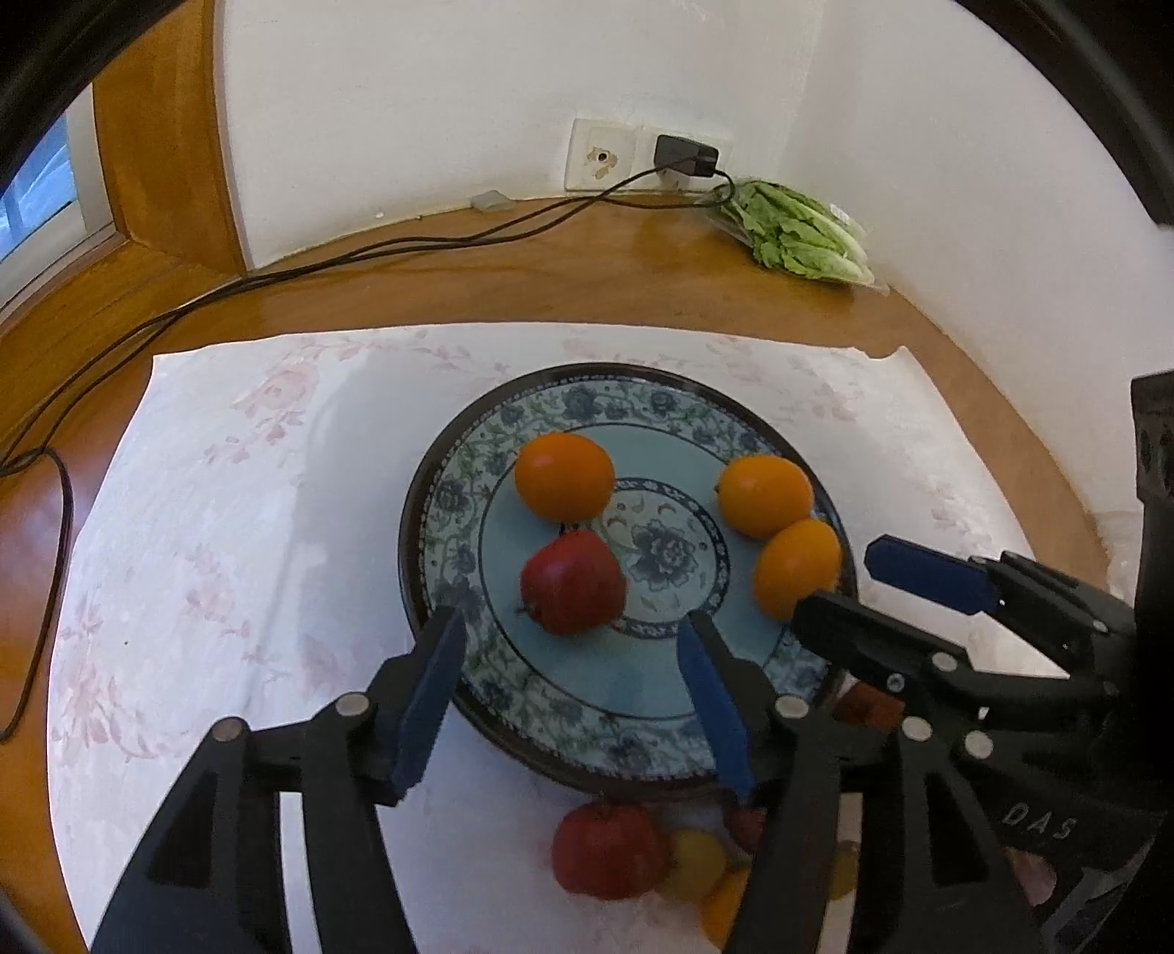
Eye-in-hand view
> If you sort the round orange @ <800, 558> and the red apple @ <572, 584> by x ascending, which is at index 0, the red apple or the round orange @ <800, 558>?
The red apple
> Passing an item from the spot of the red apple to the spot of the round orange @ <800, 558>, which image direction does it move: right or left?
Right
